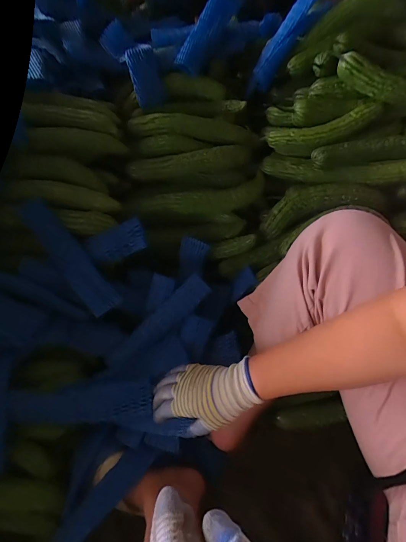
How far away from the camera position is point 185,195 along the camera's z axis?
58.5 cm

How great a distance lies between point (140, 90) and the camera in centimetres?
61.1

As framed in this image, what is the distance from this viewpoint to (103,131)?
1.837ft

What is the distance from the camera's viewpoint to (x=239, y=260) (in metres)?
0.629

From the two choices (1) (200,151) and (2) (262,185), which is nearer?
(1) (200,151)

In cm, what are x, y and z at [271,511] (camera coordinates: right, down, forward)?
(11.8, 41.6, 51.1)

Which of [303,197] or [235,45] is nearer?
[303,197]

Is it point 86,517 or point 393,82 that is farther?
point 393,82

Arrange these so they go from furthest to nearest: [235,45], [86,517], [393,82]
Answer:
1. [235,45]
2. [393,82]
3. [86,517]

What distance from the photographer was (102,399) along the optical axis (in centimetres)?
51.3

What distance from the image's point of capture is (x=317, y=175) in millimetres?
603

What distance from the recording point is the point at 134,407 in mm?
514

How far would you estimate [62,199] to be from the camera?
0.550 meters

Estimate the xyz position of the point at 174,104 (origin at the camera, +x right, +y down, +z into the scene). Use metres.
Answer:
(-0.061, -0.359, 0.636)

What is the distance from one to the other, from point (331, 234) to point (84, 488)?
564 millimetres

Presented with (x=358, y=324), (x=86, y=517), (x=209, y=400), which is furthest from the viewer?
(x=86, y=517)

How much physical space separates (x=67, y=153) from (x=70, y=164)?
0.020 m

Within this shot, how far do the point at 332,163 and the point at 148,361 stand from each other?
0.513 metres

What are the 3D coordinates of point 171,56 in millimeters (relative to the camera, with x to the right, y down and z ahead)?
(-67, -457, 631)

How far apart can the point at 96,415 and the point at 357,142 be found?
2.211 feet

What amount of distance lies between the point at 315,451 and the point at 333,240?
416mm

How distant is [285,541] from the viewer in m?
0.489

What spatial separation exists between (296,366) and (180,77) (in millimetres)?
602
